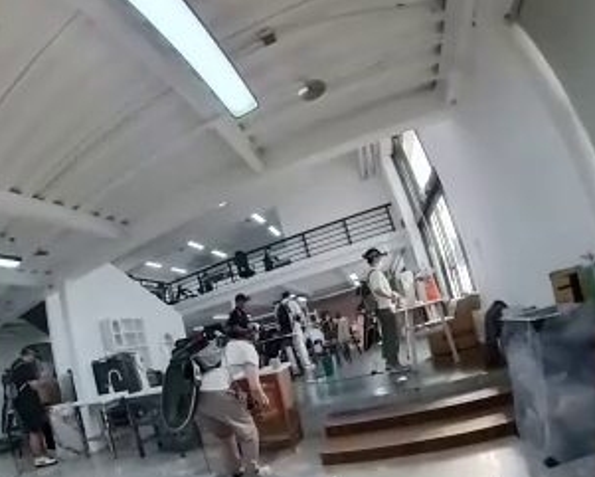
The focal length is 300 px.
Operator: Let me know the depth of pixel column 358, row 379. Give it in feet. Just the number.
Robot: 11.1
Operator: Between pixel column 72, row 329 and pixel column 155, row 179, which is nearer the lens?
Robot: pixel column 155, row 179
Operator: Estimate the distance between the camera and pixel column 56, row 438. Give it in feet. Just the number.
Robot: 8.3
Operator: how far away is pixel column 149, row 141 from the camera in this shot
Give it in feet. Just the number.
Robot: 7.8
Operator: Give me the range from the camera to pixel column 394, row 392. Give it in feet. Just the number.
Robot: 8.1
